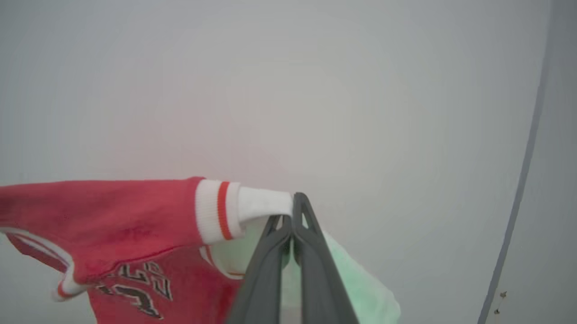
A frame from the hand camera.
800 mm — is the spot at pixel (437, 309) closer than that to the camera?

yes

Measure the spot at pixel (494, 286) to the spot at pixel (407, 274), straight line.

My estimate is 151 mm.

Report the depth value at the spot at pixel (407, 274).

311 mm from the camera.

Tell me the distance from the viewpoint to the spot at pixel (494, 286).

The camera is 323 mm from the spot at pixel (494, 286).

